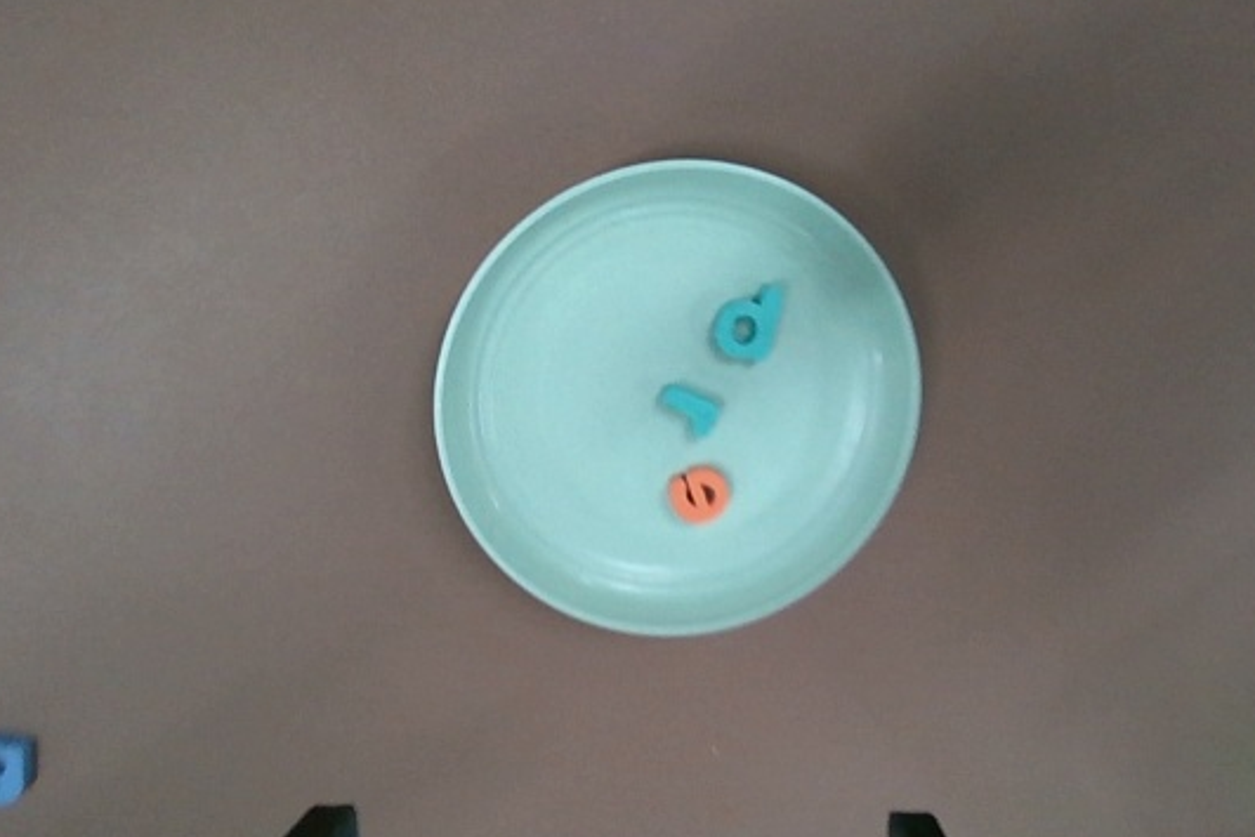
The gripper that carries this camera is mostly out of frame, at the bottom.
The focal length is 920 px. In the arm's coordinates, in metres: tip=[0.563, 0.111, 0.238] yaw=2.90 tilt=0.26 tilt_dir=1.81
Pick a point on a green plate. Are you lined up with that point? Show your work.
Green plate: at (588, 310)
Spot straight below the gripper: (590, 450)
Error right in the picture ≈ 0.003 m
Error up in the picture ≈ 0.060 m
Picture right, in the arm's axes = (cos(yaw), sin(yaw)) = (cos(2.90), sin(2.90)) = (-0.971, 0.239)
Picture up, in the arm's axes = (-sin(yaw), cos(yaw)) = (-0.239, -0.971)
Move = error right × picture right + error up × picture up = 0.003 × (-0.971, 0.239) + 0.060 × (-0.239, -0.971) = (-0.017, -0.058) m
New position = tip + move = (0.563, 0.111) + (-0.017, -0.058) = (0.546, 0.053) m
Length of the move = √((-0.017)² + (-0.058)²) = 0.060 m
Lined up (within 0.02 m)? 0.060 ≥ 0.02, so no
